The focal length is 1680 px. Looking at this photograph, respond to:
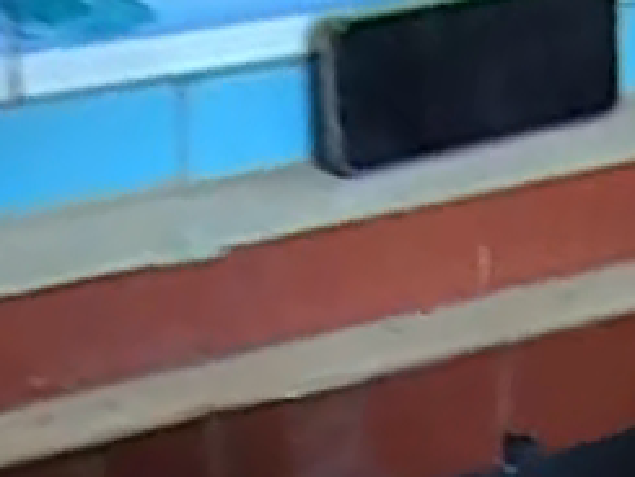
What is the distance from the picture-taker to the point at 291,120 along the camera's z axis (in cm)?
75.6

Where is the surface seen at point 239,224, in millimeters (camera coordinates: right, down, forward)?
(-35, -6, 755)

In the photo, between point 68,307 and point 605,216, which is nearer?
point 68,307

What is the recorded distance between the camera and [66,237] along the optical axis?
28.34 inches

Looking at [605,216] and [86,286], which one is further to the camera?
[605,216]

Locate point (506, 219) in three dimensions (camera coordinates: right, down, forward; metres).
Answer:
(0.090, -0.009, 0.797)

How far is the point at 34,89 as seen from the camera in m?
0.692

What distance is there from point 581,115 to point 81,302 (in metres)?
0.264

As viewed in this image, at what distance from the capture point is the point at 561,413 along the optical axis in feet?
2.761

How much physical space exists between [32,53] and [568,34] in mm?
260

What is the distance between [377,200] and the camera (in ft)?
2.565

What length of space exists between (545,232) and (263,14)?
179mm

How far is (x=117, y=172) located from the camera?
733 millimetres

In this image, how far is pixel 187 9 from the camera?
0.715 metres

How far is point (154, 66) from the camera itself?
0.721 m

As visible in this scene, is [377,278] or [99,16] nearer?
[99,16]

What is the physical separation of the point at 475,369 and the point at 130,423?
0.168 meters

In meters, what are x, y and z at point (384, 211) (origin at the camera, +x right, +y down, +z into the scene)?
(0.031, -0.013, 0.780)

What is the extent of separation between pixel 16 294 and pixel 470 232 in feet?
0.699

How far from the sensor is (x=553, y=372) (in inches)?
32.08

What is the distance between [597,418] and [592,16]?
208 millimetres
